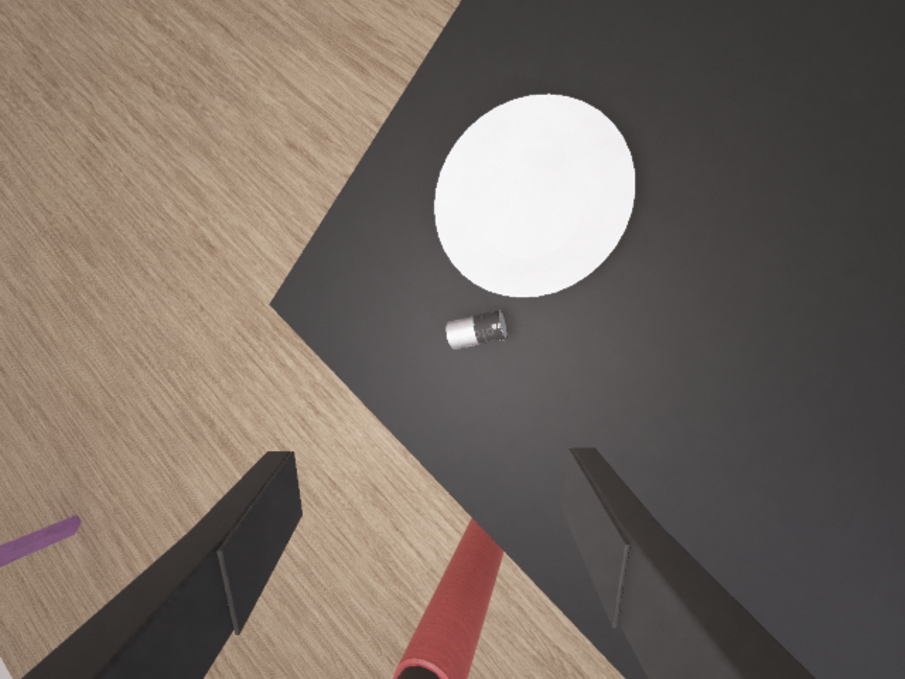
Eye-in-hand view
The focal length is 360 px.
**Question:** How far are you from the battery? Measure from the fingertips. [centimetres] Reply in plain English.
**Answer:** The battery is located 29.1 centimeters from the end effector's fingertips.

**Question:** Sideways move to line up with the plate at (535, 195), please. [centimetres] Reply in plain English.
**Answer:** To be in line with the plate, the fingertips should slide 10.0 centimeters to the right.

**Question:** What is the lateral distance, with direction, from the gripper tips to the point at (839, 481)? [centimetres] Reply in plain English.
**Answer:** The TCP must translate sideways to align with the point at (839, 481), by 35.5 centimeters to the right.

